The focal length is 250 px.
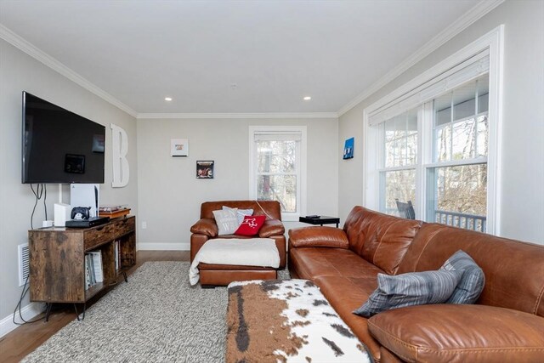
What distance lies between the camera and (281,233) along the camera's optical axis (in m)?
3.24

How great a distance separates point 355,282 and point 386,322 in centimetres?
77

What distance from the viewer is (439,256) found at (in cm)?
152

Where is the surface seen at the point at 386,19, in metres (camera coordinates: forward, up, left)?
(1.86, 1.22, -0.86)

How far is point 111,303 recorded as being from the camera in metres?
2.38

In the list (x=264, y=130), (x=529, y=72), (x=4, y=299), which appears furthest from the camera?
(x=264, y=130)

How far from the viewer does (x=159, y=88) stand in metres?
3.19

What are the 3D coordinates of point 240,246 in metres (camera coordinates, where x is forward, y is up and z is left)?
(2.72, -0.71, 0.34)

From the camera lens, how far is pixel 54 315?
2.21 m

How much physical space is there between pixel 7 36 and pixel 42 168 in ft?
3.47

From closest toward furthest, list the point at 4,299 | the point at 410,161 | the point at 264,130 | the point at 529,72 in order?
the point at 529,72, the point at 4,299, the point at 410,161, the point at 264,130

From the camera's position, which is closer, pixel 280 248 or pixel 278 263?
pixel 278 263

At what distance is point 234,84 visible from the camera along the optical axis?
3.04 meters

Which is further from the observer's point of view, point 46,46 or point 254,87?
point 254,87

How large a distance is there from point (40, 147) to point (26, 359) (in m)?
1.57

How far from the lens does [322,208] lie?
4.41 meters

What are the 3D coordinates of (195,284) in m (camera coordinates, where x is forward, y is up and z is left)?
(2.70, -1.12, 0.84)

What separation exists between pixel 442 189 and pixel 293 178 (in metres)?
2.45

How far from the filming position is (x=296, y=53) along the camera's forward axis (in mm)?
2348

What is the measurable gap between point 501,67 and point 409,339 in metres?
1.84

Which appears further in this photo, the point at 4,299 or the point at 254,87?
the point at 254,87

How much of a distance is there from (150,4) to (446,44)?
7.64 ft

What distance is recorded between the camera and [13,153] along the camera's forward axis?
205 cm
